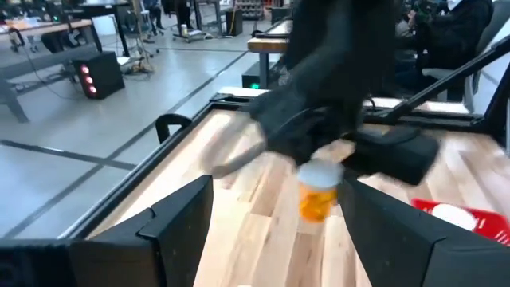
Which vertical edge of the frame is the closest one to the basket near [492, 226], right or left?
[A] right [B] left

[A]

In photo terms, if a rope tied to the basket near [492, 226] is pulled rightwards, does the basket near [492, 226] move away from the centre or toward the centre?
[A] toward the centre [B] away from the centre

[B]

